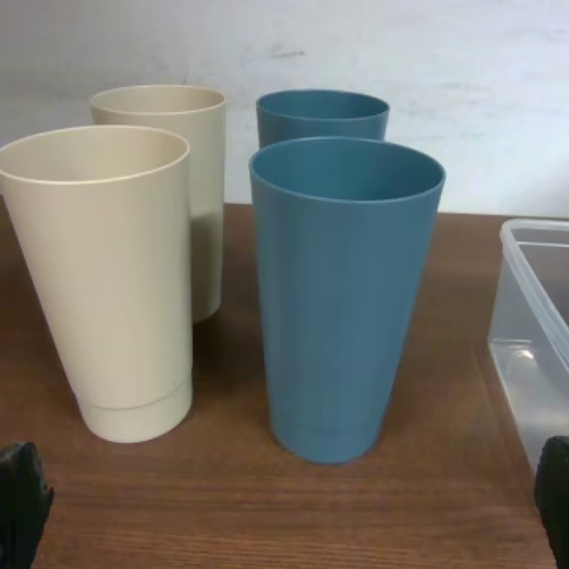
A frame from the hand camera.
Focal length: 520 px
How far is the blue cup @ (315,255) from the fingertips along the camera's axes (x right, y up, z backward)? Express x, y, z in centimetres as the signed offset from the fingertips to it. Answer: 0.9, 4.7, -12.1
